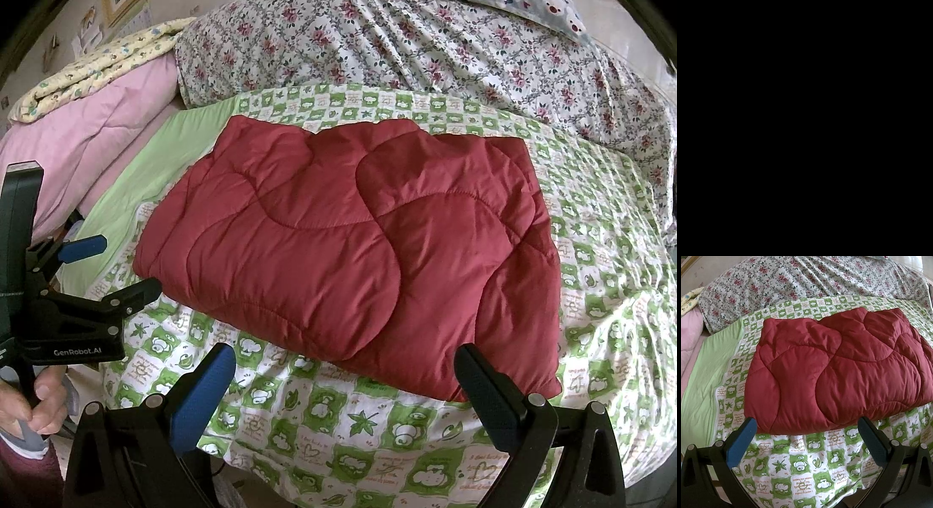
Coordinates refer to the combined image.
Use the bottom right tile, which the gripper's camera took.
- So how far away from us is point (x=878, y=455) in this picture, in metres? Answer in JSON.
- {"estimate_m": 0.06}
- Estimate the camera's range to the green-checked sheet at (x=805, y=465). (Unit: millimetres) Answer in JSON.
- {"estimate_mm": 187}
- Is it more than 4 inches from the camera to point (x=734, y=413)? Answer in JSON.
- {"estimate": true}
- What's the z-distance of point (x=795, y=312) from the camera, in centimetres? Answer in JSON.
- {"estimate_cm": 50}
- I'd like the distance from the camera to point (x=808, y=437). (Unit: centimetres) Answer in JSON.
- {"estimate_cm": 23}
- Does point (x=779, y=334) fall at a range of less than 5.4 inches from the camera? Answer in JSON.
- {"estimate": false}
